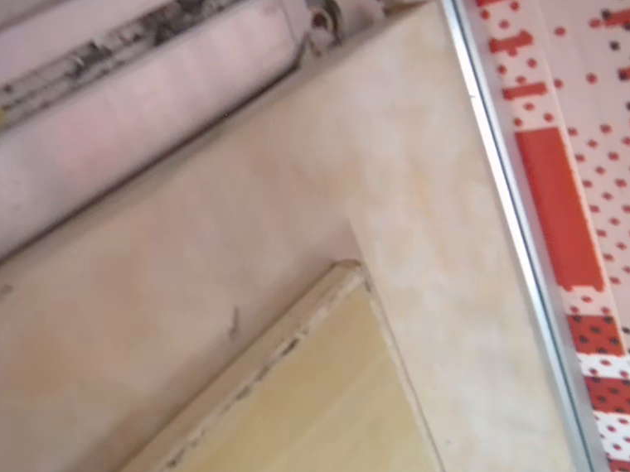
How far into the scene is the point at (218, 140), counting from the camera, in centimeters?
~12.2 cm
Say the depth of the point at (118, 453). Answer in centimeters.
~10.5 cm
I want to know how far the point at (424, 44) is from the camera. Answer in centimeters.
~17.1 cm
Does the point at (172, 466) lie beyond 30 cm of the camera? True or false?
false
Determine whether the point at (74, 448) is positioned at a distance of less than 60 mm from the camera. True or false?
false
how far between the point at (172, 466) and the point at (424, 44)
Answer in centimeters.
~12.5 cm
